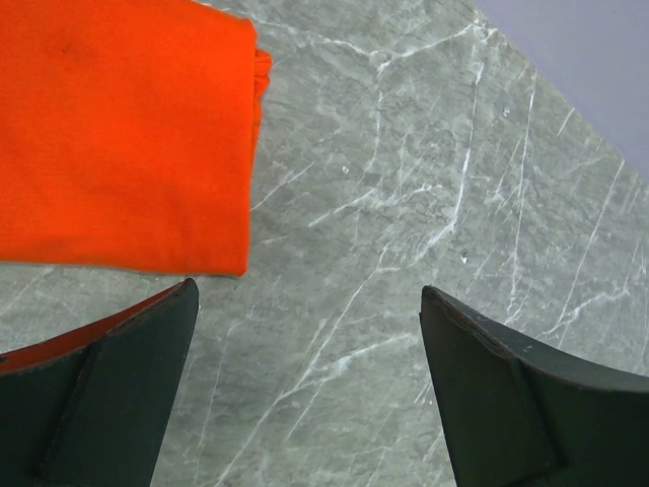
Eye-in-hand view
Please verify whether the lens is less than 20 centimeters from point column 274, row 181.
No
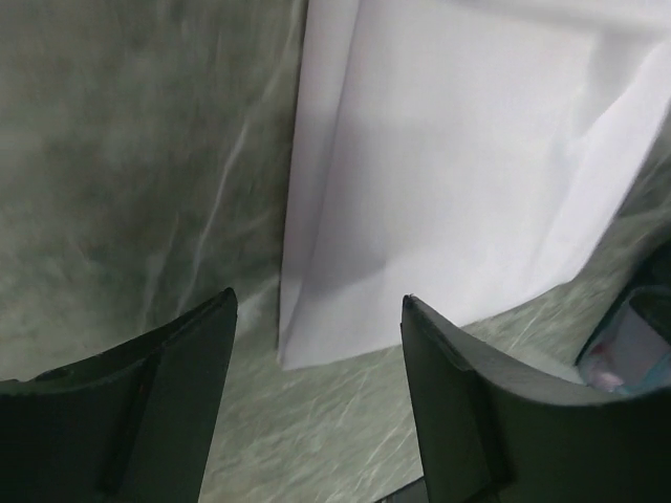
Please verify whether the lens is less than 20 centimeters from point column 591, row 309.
No
